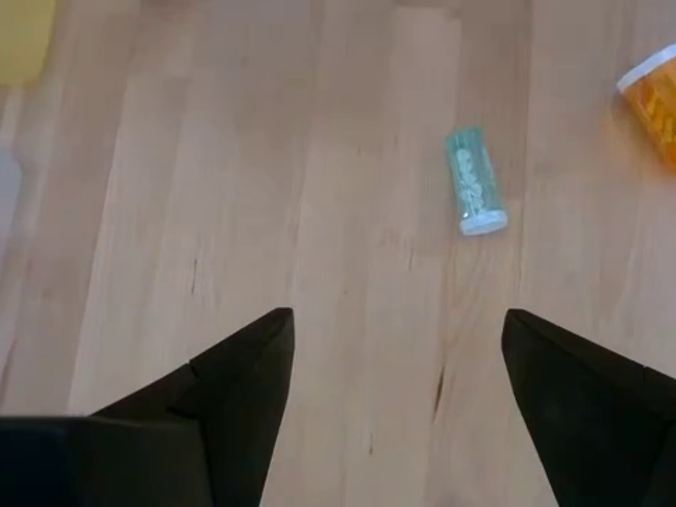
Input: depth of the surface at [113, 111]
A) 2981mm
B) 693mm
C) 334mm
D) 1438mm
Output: C
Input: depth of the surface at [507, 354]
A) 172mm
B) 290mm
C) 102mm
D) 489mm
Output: C
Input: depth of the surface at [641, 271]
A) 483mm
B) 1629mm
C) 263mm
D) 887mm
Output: C
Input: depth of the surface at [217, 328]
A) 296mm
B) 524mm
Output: A
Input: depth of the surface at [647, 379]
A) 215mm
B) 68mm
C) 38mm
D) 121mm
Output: B
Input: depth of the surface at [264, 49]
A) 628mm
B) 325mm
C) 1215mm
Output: B
